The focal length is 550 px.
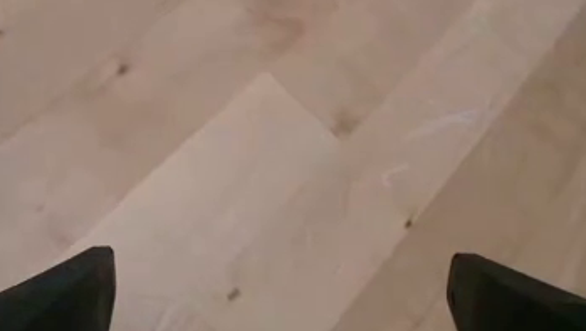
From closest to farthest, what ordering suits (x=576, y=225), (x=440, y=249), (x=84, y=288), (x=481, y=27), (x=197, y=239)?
(x=84, y=288) → (x=197, y=239) → (x=440, y=249) → (x=576, y=225) → (x=481, y=27)

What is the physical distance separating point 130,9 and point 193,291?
4.87 inches

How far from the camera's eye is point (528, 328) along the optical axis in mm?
85

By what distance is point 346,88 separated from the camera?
25.5 cm

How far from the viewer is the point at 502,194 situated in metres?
0.264

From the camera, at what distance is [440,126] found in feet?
0.870

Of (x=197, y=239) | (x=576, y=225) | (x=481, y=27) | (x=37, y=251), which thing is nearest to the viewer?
(x=37, y=251)

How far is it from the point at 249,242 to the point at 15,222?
88mm

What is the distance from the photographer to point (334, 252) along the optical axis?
0.226 meters

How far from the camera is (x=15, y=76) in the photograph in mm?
206

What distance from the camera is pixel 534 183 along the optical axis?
273 mm

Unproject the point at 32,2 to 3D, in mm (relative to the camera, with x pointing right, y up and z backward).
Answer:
(-108, 68, -218)

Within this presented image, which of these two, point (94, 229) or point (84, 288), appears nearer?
point (84, 288)

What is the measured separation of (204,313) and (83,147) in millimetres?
79

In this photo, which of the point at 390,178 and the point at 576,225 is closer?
the point at 390,178

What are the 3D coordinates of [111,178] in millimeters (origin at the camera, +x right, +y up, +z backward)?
(-71, -5, -205)

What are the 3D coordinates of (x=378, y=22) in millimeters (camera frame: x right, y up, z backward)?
(41, 69, -275)

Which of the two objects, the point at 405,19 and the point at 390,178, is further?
the point at 405,19

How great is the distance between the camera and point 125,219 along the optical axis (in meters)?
0.202

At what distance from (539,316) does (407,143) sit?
0.177m

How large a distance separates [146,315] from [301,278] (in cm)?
6.2

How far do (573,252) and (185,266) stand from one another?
7.19 inches

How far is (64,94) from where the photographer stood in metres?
0.210
